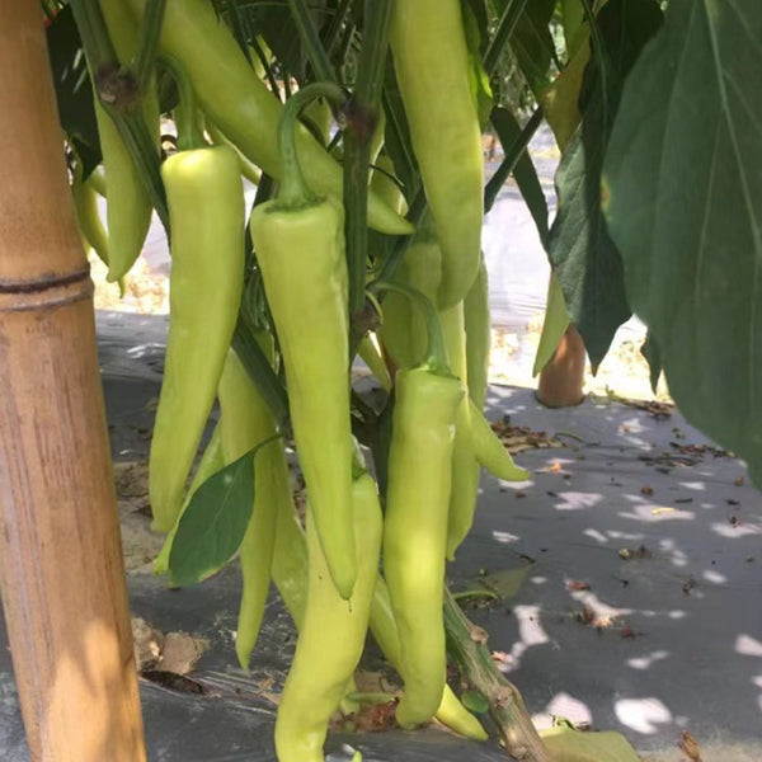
Query: How far does the green pepper near (314,342) lie from the point of view of this shot?
Result: around 53.2 centimeters
Query: Can you tell if the green leaf near (74,88) is closer to the camera than the spot at pixel (139,120)?
Result: no
Query: The pepper stem near (287,142): more than 36 centimeters from the lens or not?
Result: yes
